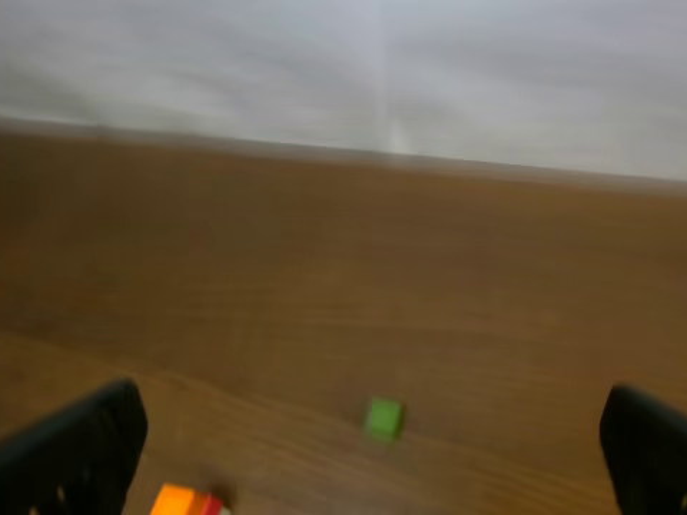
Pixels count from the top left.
depth to pixel (485, 148) ... 62 cm
distance from camera to pixel (444, 56) ... 54 cm
larger camera distance pixel (213, 428) or pixel (510, 116) ... Pixel (510, 116)
